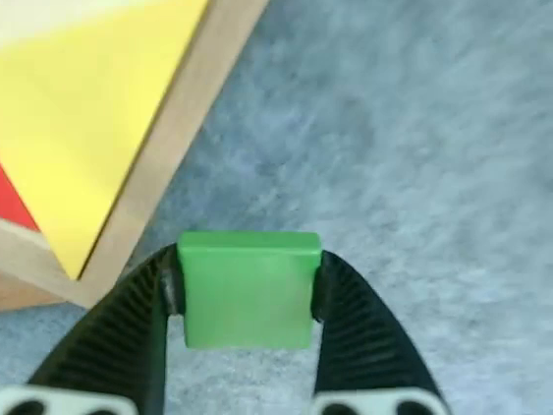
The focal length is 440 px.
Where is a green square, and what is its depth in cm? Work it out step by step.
Pixel: (248, 302)
Endpoints: (184, 290), (312, 290)
Size in pixels = 312 - 184 = 128 px
True size ~ 3.4 cm
Distance = focal length * true size / size in pixels = 440 * 3.4 / 128 = 11.7 cm
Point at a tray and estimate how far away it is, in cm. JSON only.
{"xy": [204, 101], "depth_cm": 10.9}
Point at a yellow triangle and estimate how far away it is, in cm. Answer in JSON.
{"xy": [73, 110], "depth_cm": 11.2}
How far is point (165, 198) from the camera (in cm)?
13.4
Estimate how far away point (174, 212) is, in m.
0.136
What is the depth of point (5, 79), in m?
0.108
